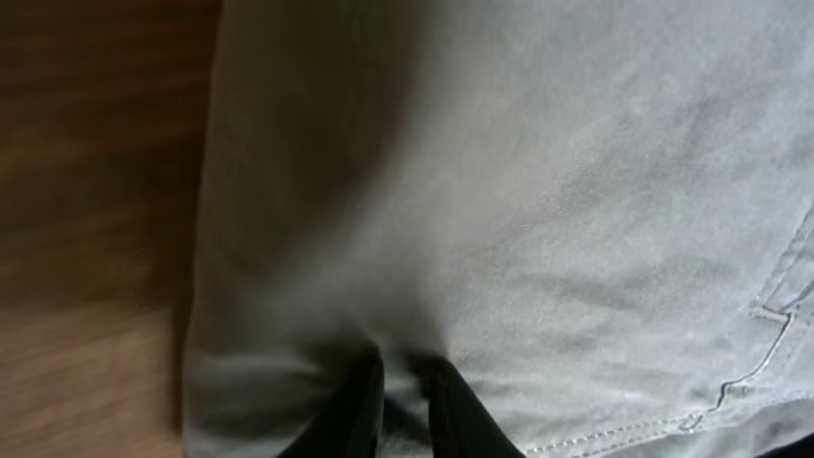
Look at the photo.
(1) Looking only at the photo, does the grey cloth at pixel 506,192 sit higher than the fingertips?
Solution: Yes.
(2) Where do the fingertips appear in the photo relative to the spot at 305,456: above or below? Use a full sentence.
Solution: In the photo, the fingertips are above the spot at 305,456.
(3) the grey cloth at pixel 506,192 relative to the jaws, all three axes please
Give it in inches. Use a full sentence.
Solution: Reaching the grey cloth at pixel 506,192 means the fingers travel 1.0 inches to the right, 1.5 inches up and 0.8 inches forward.
